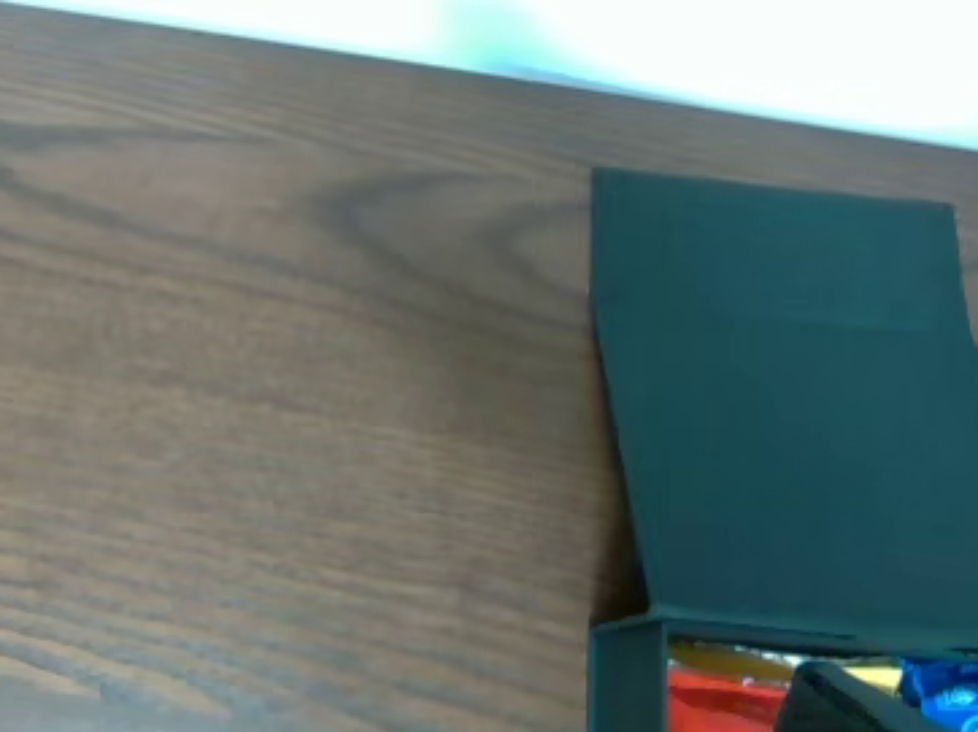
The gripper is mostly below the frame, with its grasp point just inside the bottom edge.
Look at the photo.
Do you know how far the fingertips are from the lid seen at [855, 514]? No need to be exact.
34cm
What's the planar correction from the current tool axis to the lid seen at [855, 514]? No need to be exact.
right: 21cm / down: 13cm
